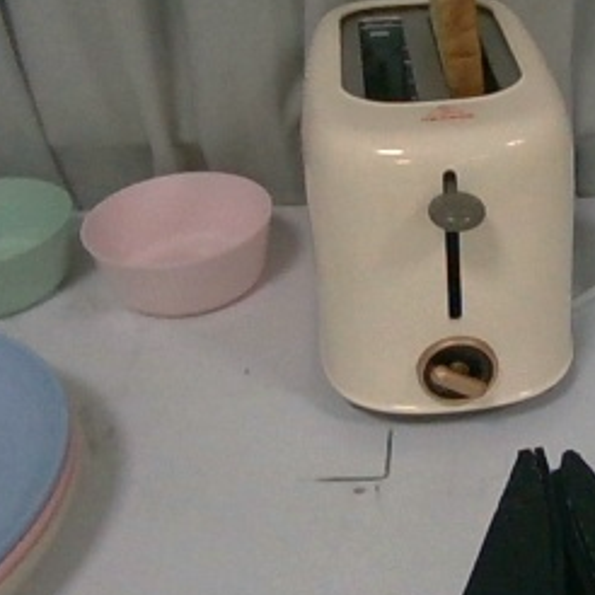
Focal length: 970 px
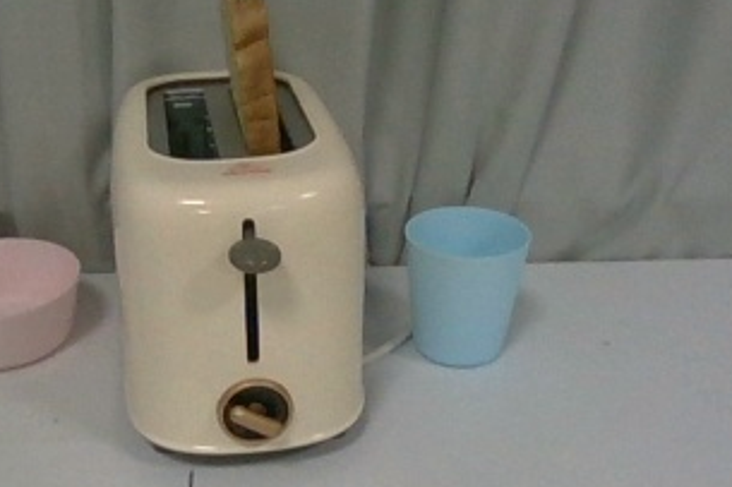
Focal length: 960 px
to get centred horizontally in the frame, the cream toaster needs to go right.
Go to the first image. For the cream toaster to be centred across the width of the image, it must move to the left.
